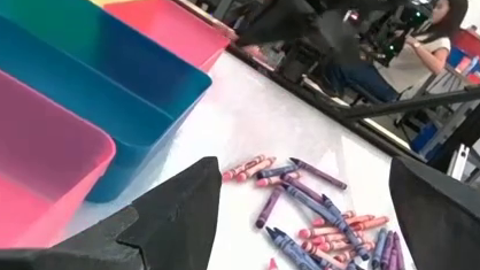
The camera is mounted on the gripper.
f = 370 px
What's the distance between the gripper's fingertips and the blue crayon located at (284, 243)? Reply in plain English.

10.9 inches in a straight line.

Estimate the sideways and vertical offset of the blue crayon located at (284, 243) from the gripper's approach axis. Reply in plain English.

Move the gripper 0.1 inches right and 7.5 inches down.

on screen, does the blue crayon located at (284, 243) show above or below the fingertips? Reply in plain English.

The blue crayon located at (284, 243) appears below the fingertips in the photo.

